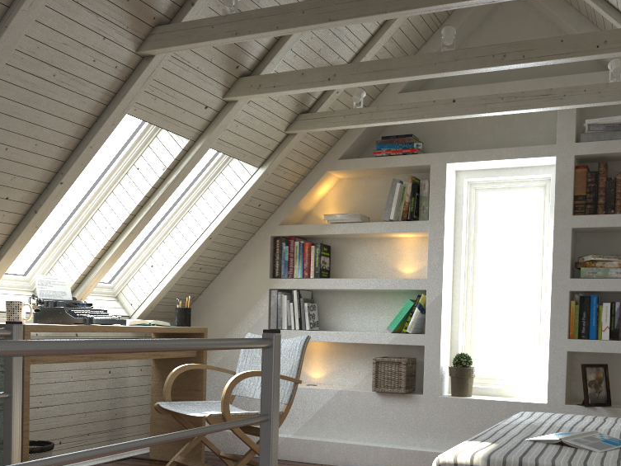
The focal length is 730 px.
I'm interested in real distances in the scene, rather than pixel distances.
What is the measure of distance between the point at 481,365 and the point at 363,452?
0.89 m

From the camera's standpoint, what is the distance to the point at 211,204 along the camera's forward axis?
4.27 meters

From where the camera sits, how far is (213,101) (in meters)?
3.51

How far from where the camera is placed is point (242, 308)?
4.67m

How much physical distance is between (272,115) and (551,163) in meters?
1.56

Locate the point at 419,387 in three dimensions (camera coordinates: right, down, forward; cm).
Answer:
(66, 93, 429)

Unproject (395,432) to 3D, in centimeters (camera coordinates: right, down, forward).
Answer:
(49, 116, 410)

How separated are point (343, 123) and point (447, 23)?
0.94 m

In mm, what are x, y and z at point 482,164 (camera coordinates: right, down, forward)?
(972, -383, 4172)

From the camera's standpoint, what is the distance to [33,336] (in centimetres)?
379

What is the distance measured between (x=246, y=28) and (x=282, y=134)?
51.6 inches

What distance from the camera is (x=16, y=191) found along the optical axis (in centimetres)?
312

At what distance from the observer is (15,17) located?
2.51 m

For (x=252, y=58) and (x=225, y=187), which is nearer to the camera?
(x=252, y=58)

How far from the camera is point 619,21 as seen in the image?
3403mm

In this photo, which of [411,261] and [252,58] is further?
[411,261]

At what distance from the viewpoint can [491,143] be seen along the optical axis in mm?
4292

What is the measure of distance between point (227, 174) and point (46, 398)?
1.58 metres

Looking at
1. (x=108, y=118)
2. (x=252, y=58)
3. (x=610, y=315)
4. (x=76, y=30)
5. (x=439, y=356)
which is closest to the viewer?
(x=76, y=30)

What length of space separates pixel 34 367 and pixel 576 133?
3.09m

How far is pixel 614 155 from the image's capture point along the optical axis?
3.85 metres

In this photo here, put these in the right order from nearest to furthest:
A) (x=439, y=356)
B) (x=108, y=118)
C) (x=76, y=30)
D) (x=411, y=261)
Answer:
(x=76, y=30)
(x=108, y=118)
(x=439, y=356)
(x=411, y=261)

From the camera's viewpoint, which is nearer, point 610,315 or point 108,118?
point 108,118
